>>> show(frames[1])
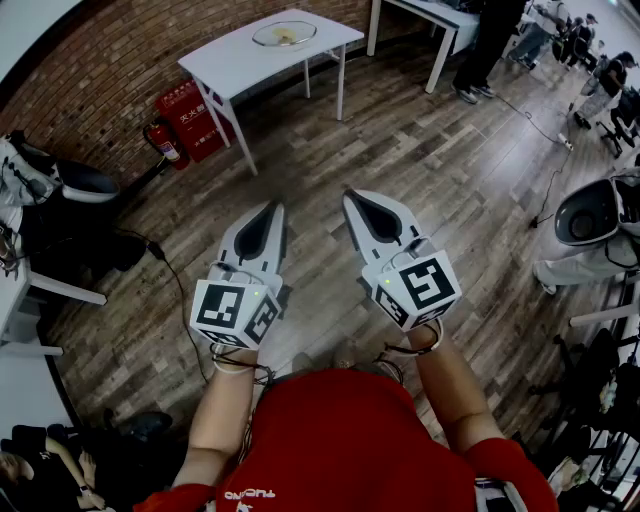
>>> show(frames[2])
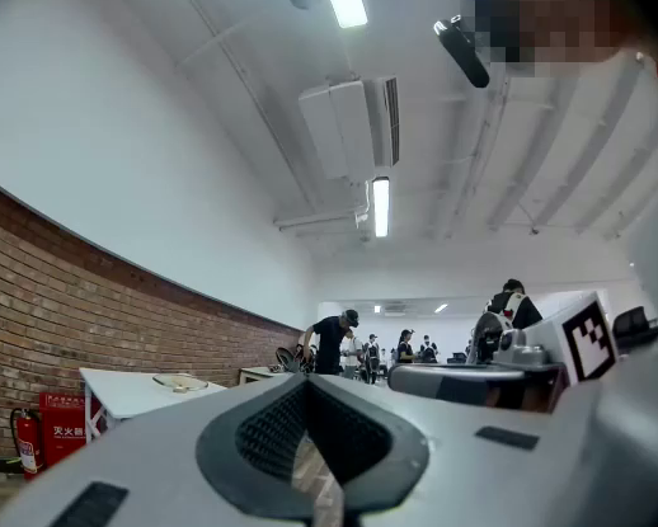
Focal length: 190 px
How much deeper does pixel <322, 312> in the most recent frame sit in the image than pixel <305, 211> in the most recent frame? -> about 1.05 meters
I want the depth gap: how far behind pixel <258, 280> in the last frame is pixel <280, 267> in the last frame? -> about 0.59 meters
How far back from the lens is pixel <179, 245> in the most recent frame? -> about 1.21 meters
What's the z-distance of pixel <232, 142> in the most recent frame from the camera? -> about 1.86 meters
